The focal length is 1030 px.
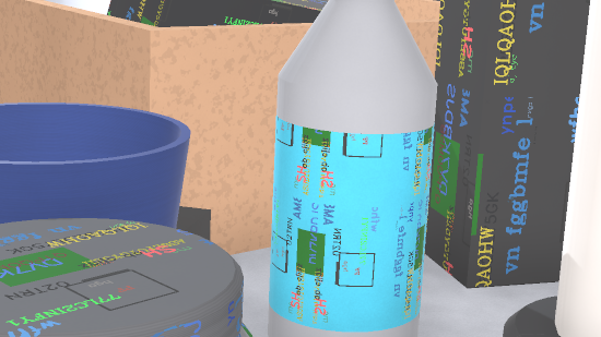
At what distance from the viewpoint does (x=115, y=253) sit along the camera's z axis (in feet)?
0.821

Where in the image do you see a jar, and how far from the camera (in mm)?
(61, 336), 204 mm

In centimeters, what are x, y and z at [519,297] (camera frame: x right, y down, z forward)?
(10.8, 6.4, 50.4)

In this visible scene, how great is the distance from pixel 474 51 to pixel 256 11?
0.190 meters

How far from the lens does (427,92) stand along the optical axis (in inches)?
16.00

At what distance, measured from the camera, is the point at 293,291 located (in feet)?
1.383

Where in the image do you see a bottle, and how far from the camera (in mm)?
(352, 176), 400 mm

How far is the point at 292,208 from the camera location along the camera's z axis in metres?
0.415

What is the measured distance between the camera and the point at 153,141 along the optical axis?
36.1 centimetres

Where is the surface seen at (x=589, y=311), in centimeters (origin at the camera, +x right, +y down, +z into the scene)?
(10.0, 5.0, 35.4)

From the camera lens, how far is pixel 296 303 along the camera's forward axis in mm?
421

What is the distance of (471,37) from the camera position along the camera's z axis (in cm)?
49.9

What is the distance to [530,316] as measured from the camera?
0.386m
